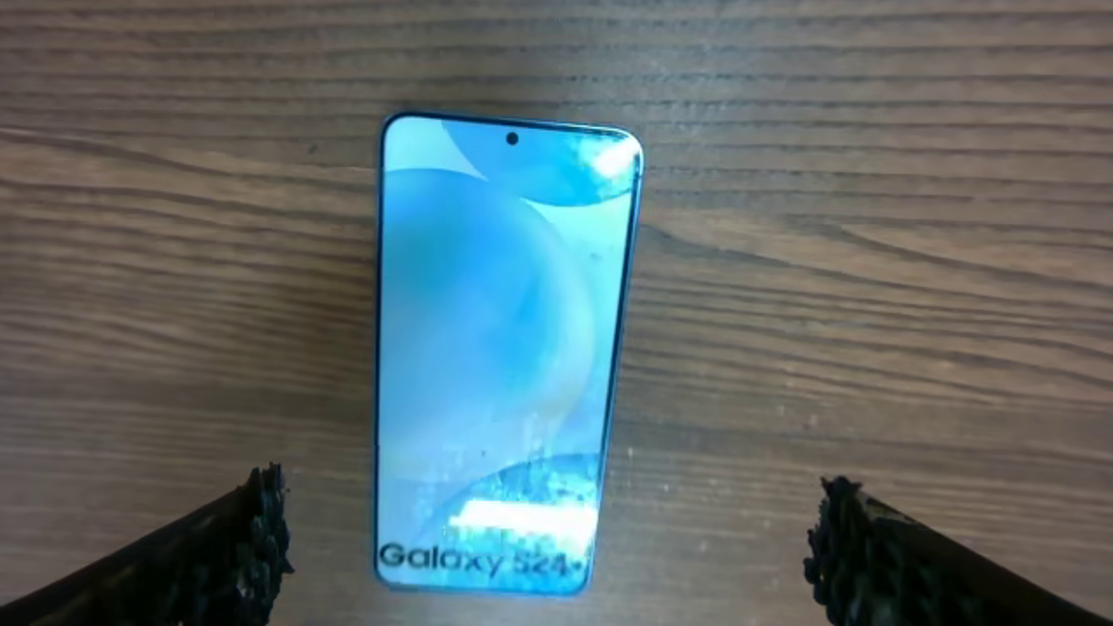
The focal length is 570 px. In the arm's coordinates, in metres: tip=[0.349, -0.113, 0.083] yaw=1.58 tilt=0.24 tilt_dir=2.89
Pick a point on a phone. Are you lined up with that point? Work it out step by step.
Phone: pixel (505, 331)
Going straight down, the gripper lands at: (538, 362)
Error right in the image ≈ -0.010 m
Error up in the image ≈ 0.009 m
Image right, in the arm's axes = (cos(yaw), sin(yaw)) = (cos(1.58), sin(1.58)) = (-0.009, 1.000)
Image up, in the arm's axes = (-sin(yaw), cos(yaw)) = (-1.000, -0.009)
Move = error right × image right + error up × image up = -0.010 × (-0.009, 1.000) + 0.009 × (-1.000, -0.009) = (-0.009, -0.010) m
Goal = tip + move = (0.349, -0.113) + (-0.009, -0.010) = (0.340, -0.123) m
Length of the move = √((-0.009)² + (-0.010)²) = 0.013 m
Lined up (within 0.02 m)? 0.013 < 0.02, so yes
